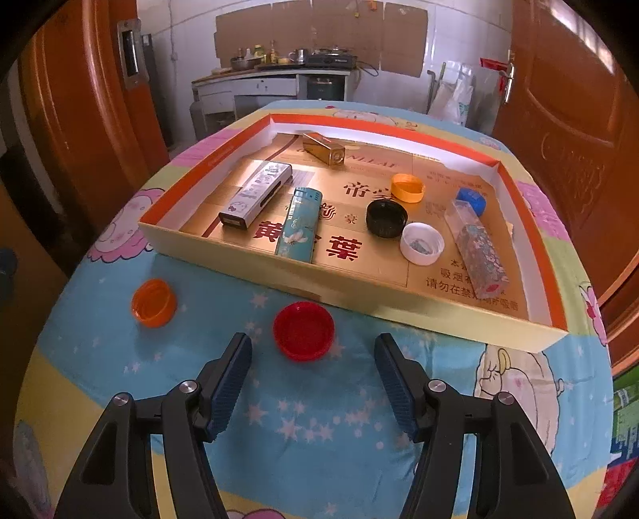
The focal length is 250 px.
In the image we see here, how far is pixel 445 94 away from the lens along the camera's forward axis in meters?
1.004

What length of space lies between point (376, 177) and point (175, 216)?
18.3 cm

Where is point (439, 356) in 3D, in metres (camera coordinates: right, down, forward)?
(0.068, 0.045, 0.117)

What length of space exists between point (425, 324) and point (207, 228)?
168 millimetres

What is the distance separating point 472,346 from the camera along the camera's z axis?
120 mm

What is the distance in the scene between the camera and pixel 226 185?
0.699ft

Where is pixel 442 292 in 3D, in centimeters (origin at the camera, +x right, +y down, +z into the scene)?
(8.1, 1.2, 14.2)

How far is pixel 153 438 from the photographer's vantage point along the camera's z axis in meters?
0.087

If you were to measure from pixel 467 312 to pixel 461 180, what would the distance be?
0.194 meters

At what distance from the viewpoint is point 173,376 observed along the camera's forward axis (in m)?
0.110

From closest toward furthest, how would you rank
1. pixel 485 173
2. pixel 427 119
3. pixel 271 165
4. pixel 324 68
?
pixel 271 165 → pixel 485 173 → pixel 427 119 → pixel 324 68

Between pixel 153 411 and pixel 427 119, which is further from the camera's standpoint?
pixel 427 119

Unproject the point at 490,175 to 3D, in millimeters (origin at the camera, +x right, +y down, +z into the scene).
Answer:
(211, -118, 224)

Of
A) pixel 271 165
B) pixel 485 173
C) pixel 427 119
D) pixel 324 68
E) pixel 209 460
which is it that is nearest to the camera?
pixel 209 460

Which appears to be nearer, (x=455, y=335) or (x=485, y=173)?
(x=455, y=335)

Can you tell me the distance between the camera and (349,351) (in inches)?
4.78

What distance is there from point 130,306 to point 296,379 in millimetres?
125

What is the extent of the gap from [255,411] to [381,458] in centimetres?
6.4

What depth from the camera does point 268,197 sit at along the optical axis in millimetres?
189

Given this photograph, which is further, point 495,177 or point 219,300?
point 495,177

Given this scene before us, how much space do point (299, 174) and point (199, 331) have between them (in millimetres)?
163

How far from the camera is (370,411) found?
0.102 metres

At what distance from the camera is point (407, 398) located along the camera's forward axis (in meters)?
0.071
